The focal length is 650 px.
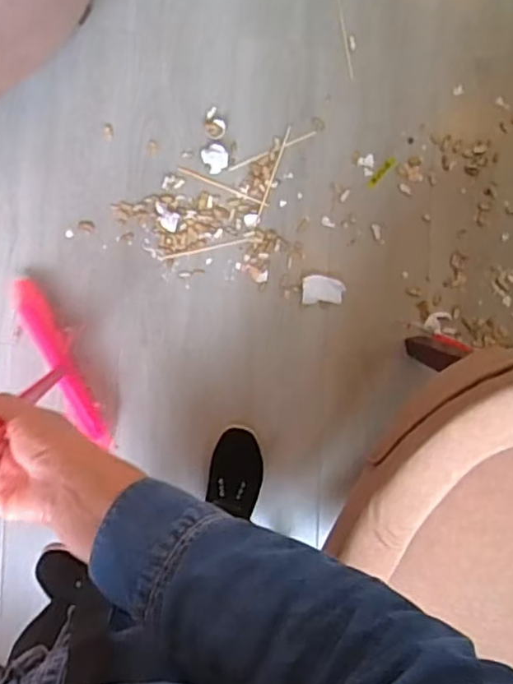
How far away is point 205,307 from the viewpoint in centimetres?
117.5

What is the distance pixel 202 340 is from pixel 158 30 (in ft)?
1.777

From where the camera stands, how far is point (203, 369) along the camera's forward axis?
118.1cm

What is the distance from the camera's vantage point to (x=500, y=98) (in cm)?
106.0

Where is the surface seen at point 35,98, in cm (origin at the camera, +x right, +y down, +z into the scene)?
(-38.2, -42.3, 112.6)

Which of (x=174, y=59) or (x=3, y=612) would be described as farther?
(x=3, y=612)

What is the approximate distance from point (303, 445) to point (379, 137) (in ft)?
1.849

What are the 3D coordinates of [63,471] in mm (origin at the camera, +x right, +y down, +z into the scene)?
(-126, 85, 431)

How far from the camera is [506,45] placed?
1.040m

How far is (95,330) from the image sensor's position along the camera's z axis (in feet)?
3.944

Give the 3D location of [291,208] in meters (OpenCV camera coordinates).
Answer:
(0.063, -0.238, 1.143)

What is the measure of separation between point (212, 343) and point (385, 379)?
31.8cm

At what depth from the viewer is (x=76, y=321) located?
1177 mm

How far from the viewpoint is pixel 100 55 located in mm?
1111

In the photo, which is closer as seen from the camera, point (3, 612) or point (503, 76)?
point (503, 76)

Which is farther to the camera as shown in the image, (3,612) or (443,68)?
(3,612)

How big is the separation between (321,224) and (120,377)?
459 millimetres

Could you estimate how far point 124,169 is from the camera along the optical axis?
115.6cm

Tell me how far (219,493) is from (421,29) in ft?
2.838

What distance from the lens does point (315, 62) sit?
3.608ft

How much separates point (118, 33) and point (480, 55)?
0.612 meters
